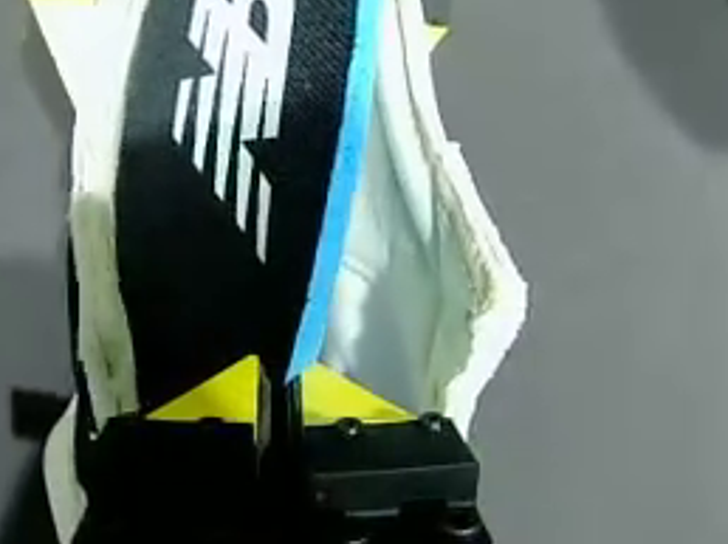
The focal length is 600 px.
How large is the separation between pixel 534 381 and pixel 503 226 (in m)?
0.065

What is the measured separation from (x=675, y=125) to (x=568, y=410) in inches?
6.16

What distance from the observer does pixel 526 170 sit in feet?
0.786

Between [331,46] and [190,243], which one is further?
[190,243]

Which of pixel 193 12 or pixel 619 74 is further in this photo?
pixel 619 74

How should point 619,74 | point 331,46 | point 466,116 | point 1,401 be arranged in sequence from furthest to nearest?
point 619,74, point 466,116, point 1,401, point 331,46

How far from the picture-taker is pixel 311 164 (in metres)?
0.094

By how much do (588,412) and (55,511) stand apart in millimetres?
210

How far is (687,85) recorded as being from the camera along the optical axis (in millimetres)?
285

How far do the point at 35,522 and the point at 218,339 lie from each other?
126 mm

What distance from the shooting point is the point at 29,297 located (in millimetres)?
172

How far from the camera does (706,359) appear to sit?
0.276 m

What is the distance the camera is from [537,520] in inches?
9.20

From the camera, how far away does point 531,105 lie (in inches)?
9.56

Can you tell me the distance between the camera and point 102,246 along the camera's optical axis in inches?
4.95

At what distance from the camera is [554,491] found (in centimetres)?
23.7

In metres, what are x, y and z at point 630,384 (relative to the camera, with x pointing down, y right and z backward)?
(0.057, 0.122, -0.255)

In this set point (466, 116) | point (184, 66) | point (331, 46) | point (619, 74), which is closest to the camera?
point (331, 46)

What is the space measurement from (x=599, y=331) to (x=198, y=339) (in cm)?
19.2

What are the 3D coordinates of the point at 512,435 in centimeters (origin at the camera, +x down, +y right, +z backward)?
(6.7, 5.9, -23.1)

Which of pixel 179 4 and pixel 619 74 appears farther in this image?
pixel 619 74

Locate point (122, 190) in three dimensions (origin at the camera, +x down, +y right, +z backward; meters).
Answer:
(-0.017, -0.053, -0.124)
